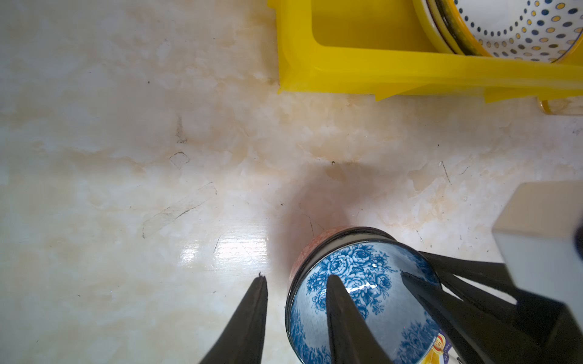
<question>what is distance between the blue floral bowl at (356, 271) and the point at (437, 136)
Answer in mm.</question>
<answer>179 mm.</answer>
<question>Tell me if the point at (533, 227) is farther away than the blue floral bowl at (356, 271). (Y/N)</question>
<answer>N.</answer>
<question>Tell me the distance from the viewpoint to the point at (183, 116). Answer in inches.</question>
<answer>6.8 in.</answer>
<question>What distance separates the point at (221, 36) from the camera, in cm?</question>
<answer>17.4 cm.</answer>
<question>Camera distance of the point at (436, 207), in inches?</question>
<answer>10.2 in.</answer>
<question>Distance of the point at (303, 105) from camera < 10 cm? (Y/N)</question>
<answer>N.</answer>
